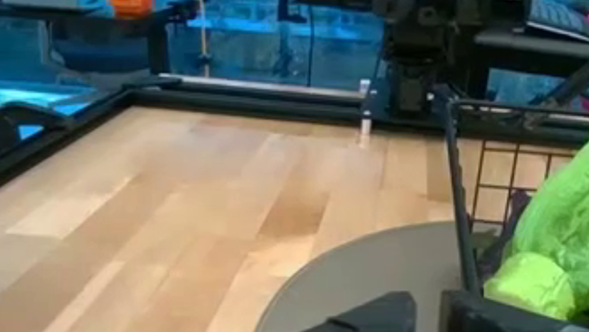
Taking depth into account, the spot at pixel (488,322) and the spot at pixel (247,49) are 335 centimetres apart.
A string stretched from the spot at pixel (381,147) to the spot at pixel (191,215) would measure 35 centimetres.
From the camera's viewpoint, the farther of the spot at pixel (84,250) and the spot at pixel (247,49) is the spot at pixel (247,49).
